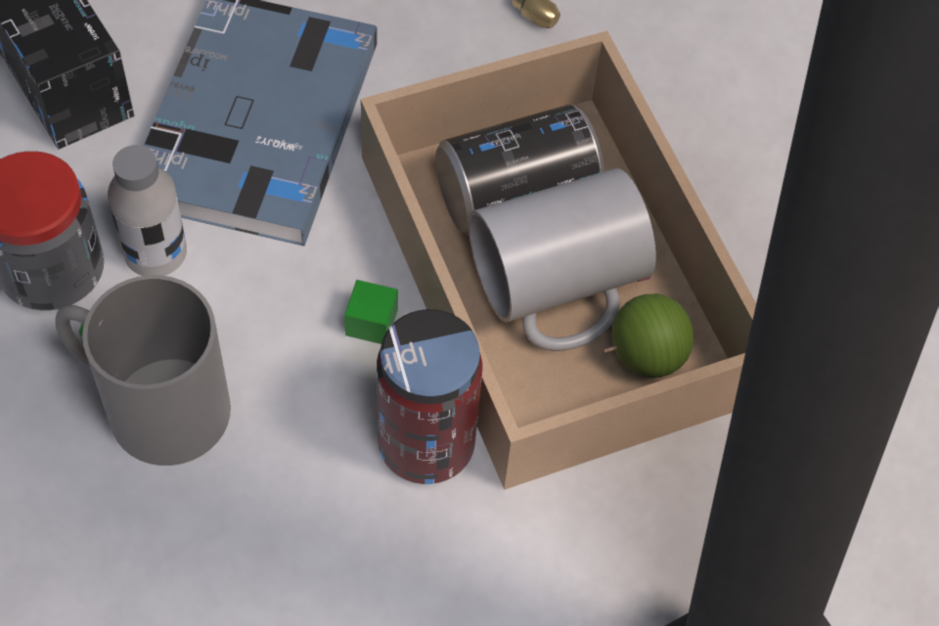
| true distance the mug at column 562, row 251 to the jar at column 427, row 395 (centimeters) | 16.7 |
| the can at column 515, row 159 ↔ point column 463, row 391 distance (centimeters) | 22.5 |
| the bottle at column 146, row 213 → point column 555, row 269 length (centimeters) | 28.8 |
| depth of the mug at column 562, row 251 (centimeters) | 111.3 |
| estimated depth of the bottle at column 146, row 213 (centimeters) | 112.9 |
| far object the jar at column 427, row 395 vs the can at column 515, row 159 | can |
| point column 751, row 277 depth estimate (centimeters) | 121.9 |
